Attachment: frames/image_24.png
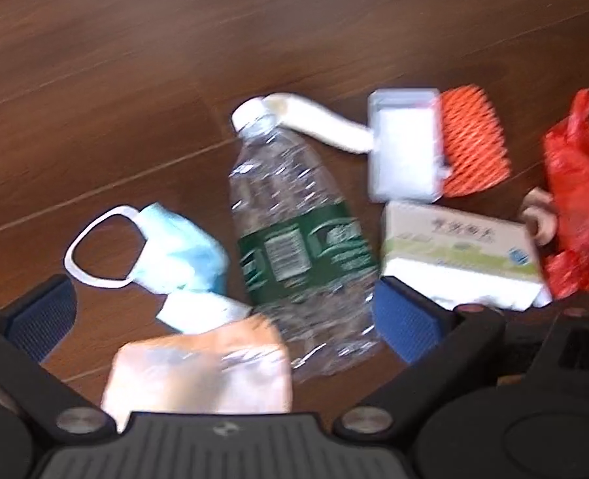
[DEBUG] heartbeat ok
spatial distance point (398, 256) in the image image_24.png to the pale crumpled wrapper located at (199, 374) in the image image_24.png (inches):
6.3
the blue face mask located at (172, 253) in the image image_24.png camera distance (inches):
12.6
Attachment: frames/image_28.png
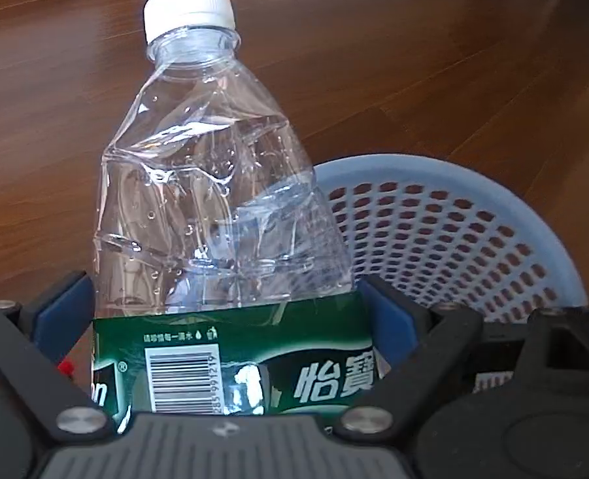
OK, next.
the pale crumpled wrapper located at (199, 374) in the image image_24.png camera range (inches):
9.5
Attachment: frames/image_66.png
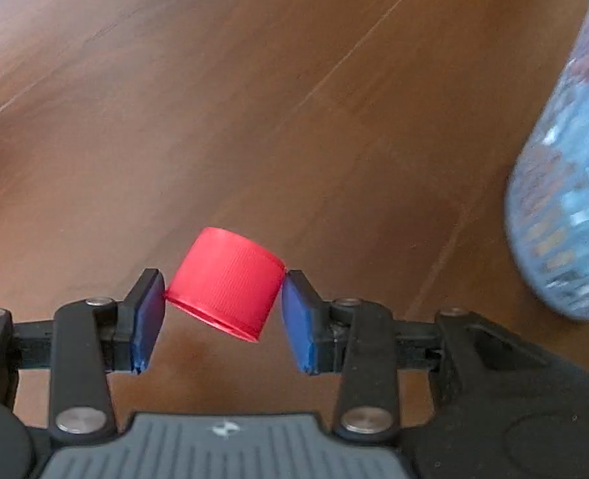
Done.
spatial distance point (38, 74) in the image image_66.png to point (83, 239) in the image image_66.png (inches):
4.4
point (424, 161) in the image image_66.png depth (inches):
11.5
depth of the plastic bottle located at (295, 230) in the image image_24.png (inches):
13.9
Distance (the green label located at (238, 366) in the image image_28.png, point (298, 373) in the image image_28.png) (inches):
0.6
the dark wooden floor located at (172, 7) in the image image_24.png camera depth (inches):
18.0
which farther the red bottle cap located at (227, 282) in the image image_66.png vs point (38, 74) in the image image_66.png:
point (38, 74) in the image image_66.png
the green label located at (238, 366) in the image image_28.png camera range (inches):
4.9
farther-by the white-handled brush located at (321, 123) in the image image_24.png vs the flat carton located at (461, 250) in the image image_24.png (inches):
2.2
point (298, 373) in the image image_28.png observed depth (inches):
4.9
